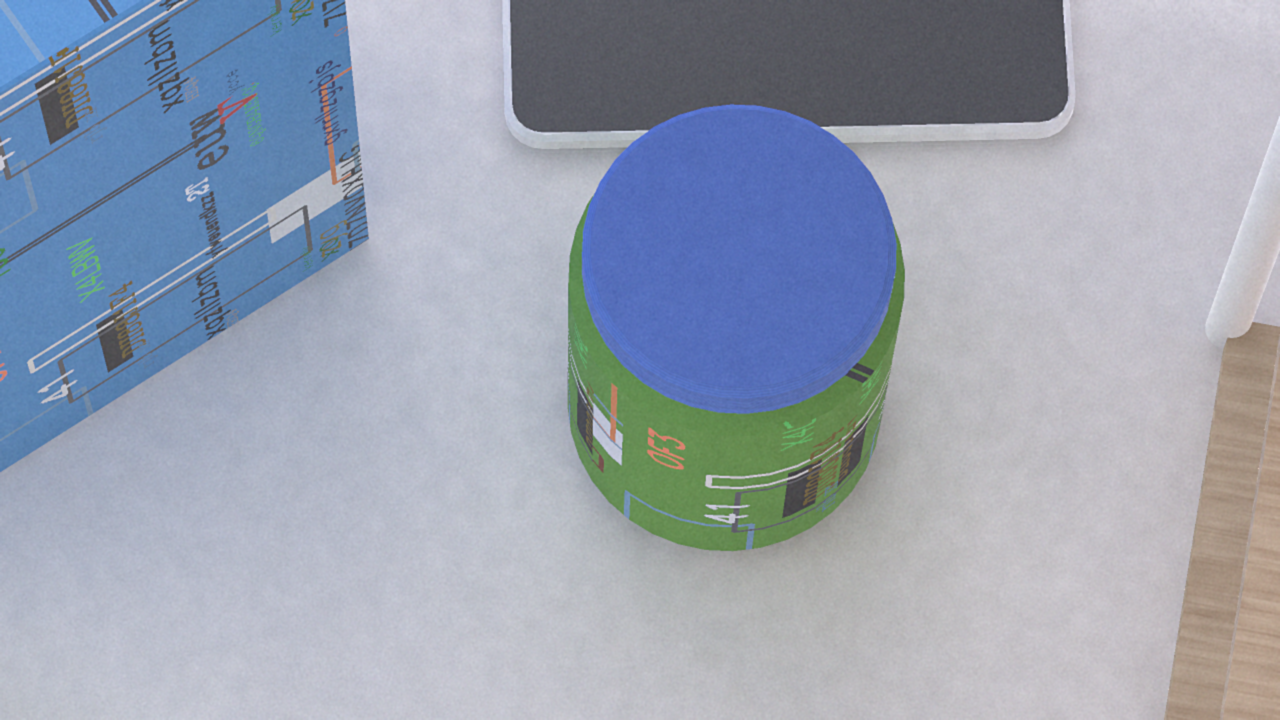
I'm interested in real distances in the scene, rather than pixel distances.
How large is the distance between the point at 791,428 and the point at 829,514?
0.320 feet

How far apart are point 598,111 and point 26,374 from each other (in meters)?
0.174

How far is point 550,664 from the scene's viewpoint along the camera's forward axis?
125.7 cm

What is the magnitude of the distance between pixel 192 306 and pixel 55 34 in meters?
0.187

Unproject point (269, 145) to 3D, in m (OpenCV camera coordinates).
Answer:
(-0.090, -0.052, 1.197)

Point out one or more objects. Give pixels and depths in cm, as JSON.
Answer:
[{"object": "jar", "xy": [732, 327], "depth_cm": 116.5}]

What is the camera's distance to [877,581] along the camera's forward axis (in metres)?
1.266

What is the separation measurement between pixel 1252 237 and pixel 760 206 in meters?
0.129

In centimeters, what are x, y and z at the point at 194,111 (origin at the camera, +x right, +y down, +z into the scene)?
(-10.4, -5.8, 115.1)

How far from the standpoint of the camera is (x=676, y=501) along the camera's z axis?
1231mm

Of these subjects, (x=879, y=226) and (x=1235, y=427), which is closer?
(x=879, y=226)

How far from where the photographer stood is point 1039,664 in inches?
49.57

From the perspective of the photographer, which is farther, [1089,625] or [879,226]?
[1089,625]

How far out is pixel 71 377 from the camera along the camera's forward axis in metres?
1.246

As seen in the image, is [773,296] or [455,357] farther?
[455,357]

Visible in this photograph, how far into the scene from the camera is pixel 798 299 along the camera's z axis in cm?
116.7

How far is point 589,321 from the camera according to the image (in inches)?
46.57

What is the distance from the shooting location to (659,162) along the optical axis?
117.9 centimetres
